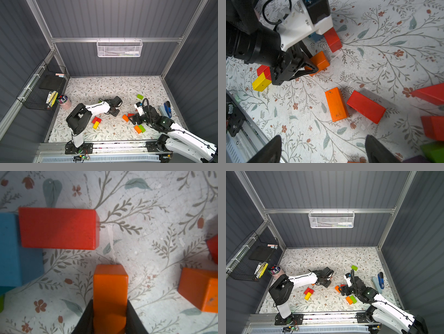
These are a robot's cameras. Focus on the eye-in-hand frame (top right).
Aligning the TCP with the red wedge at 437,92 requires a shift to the right.
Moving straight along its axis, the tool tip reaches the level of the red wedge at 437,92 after 2.4 in.
